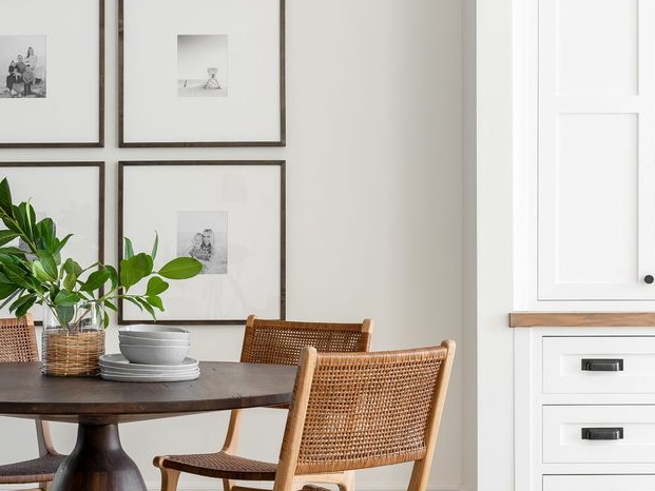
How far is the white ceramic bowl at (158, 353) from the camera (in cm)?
267.4
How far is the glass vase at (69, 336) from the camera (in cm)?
274.0
